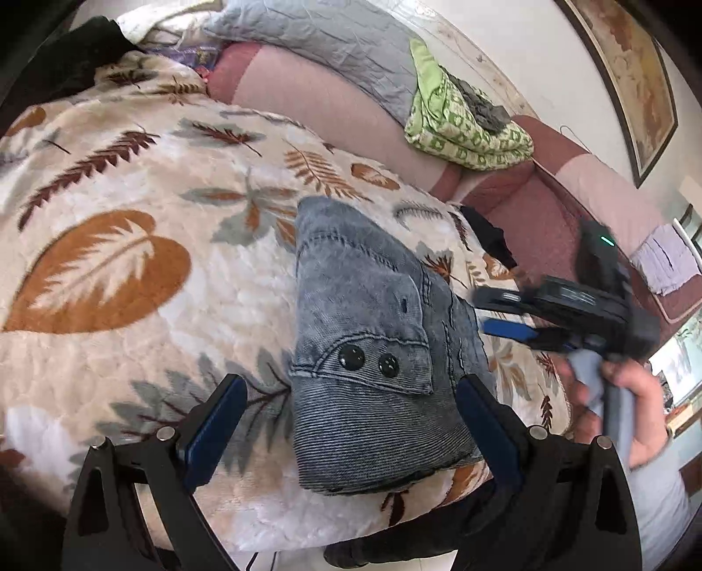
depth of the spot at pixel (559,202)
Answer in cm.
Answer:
59.4
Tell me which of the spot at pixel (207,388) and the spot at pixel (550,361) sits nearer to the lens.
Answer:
spot at pixel (207,388)
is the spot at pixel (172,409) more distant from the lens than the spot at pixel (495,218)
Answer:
no
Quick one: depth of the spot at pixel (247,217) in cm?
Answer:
23.2
